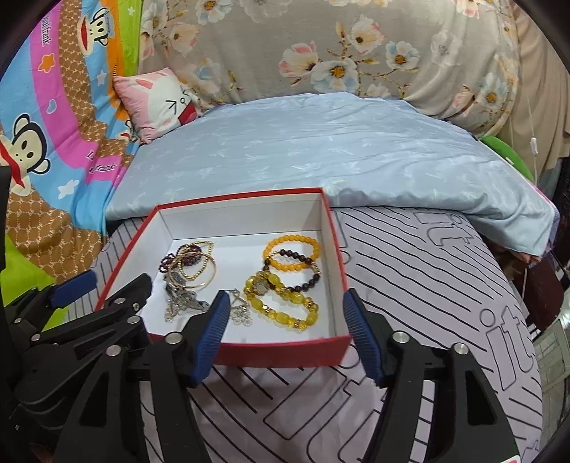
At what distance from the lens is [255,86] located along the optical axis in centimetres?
83.2

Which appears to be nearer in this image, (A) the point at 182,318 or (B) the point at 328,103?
(A) the point at 182,318

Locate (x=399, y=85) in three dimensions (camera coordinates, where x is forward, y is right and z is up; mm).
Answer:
(746, 529, 721)

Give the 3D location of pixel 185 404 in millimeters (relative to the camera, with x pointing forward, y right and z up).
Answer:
(45, -28, -47)

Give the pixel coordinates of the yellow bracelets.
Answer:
[285,303]

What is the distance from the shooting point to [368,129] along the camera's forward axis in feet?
1.76

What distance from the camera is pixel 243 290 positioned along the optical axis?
227mm

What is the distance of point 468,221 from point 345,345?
1.158ft

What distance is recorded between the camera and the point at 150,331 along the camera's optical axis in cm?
19.6

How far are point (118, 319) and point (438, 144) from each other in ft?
2.37

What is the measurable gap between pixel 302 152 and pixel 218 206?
230mm

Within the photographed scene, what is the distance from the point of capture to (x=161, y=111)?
66.2 centimetres

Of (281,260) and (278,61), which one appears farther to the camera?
(278,61)

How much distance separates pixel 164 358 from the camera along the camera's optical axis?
0.196ft

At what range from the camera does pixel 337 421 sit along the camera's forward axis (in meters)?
0.13

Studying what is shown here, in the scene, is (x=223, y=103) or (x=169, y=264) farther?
(x=223, y=103)

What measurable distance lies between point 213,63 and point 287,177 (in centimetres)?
86.1

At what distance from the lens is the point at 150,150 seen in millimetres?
573
